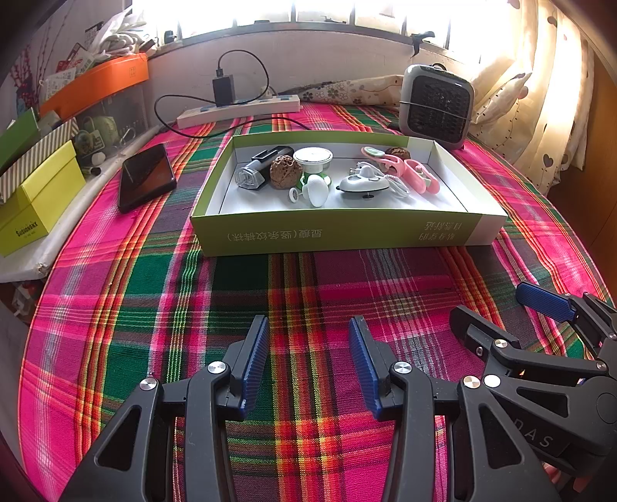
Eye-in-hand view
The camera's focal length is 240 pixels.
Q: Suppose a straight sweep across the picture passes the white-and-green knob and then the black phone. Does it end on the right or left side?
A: Left
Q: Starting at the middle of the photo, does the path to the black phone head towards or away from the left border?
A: Towards
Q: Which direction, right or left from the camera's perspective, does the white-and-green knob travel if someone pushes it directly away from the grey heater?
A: Left
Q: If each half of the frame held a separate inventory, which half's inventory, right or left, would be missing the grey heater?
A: Left
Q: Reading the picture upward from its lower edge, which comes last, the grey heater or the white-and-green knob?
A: The grey heater
